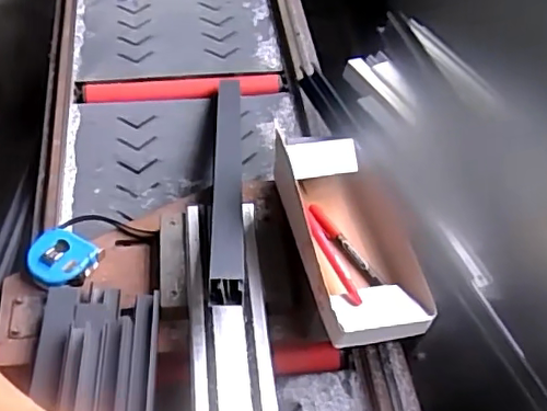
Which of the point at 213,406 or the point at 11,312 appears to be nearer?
the point at 213,406

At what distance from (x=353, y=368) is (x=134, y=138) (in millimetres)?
438

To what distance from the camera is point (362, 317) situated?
56.7 cm

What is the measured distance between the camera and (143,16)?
104.6 centimetres

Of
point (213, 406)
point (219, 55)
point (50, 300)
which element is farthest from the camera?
point (219, 55)

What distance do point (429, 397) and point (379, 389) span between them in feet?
1.150

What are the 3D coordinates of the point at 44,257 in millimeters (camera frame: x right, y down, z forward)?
(-253, 56, 660)

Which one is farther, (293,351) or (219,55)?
(219,55)

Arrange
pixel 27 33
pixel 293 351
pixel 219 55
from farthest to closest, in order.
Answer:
1. pixel 27 33
2. pixel 219 55
3. pixel 293 351

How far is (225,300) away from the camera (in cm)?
57.1

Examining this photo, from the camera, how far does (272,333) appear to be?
66.0 cm

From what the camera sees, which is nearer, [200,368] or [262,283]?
[200,368]

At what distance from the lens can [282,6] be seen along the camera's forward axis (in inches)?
42.86

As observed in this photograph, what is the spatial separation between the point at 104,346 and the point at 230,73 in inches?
19.72

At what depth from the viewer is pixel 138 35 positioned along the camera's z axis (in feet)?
3.330

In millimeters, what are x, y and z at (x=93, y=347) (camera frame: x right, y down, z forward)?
(-181, 142, 607)

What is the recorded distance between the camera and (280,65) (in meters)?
0.986

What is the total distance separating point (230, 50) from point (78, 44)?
250 mm

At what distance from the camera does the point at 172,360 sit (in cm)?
64.3

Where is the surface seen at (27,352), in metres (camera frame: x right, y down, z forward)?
(-0.258, 0.153, 0.628)

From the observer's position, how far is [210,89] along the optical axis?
936 millimetres

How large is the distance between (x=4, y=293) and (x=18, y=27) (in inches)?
58.29

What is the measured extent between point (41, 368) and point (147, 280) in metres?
0.143
